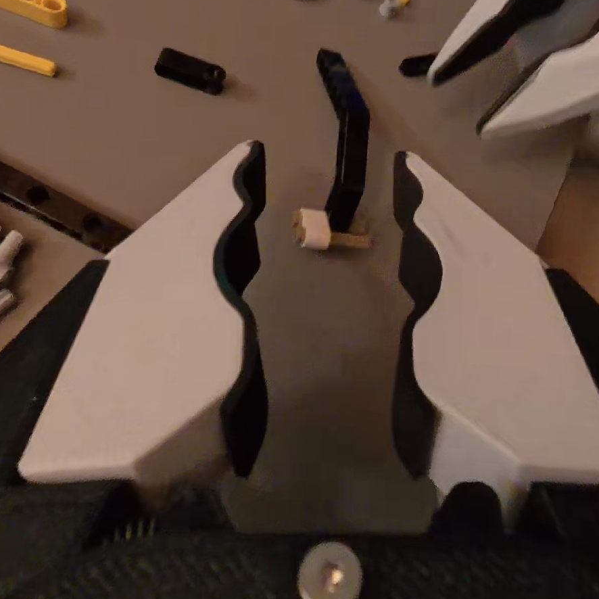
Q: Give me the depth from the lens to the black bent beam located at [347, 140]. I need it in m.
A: 0.178
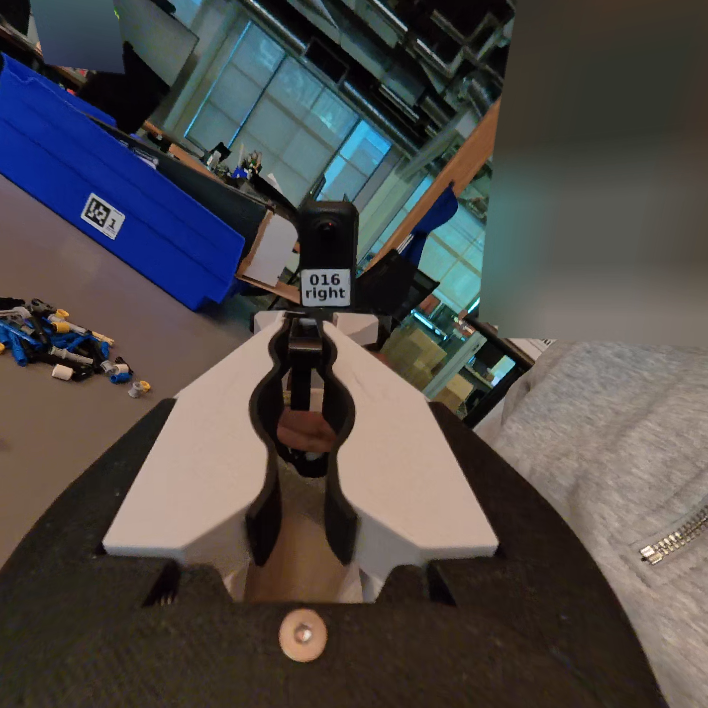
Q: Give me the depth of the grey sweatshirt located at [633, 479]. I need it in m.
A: 0.208
